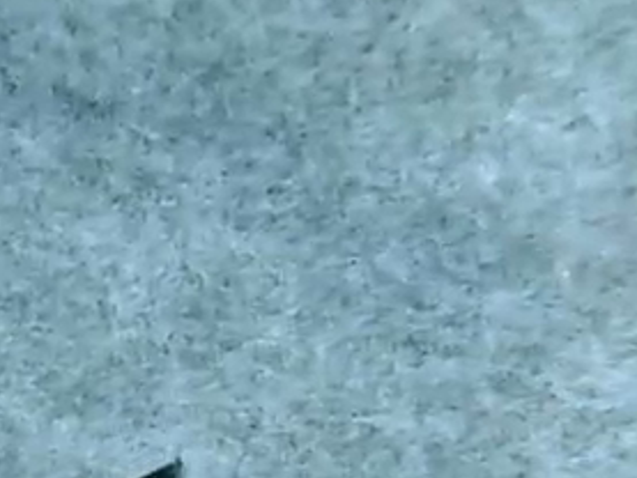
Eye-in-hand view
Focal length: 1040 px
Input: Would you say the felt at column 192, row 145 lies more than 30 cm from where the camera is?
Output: No.
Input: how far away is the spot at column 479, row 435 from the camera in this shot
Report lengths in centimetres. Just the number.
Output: 14.3
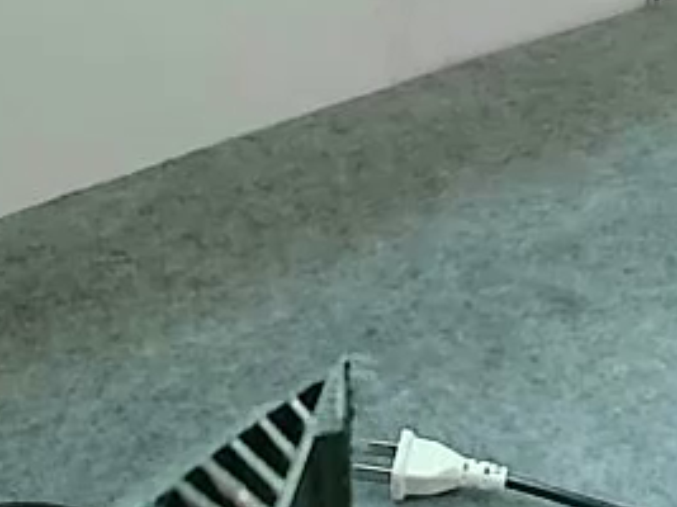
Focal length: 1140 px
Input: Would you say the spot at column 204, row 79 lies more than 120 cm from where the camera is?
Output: No.
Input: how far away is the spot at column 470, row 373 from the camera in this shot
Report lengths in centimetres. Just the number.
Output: 48.6
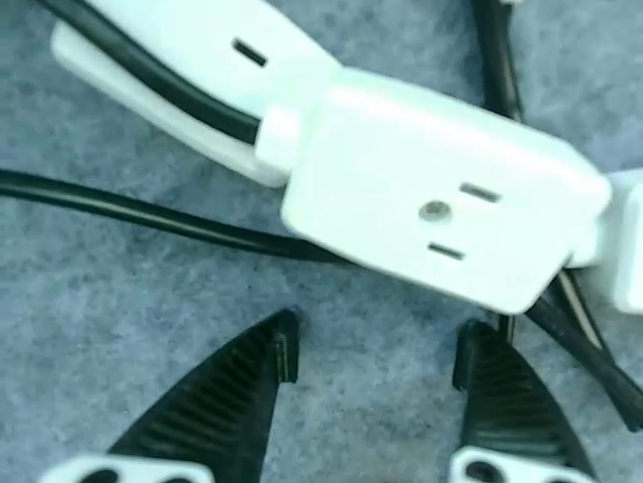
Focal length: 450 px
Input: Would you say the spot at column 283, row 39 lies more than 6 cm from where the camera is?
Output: Yes.
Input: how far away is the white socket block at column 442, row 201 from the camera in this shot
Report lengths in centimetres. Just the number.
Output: 8.7
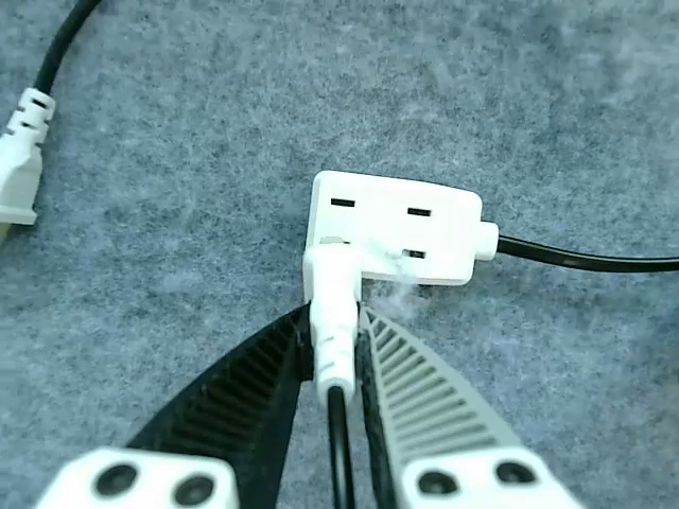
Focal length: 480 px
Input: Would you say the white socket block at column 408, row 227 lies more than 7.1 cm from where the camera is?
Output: Yes.
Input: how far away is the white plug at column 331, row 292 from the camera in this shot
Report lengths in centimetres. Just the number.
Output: 12.0
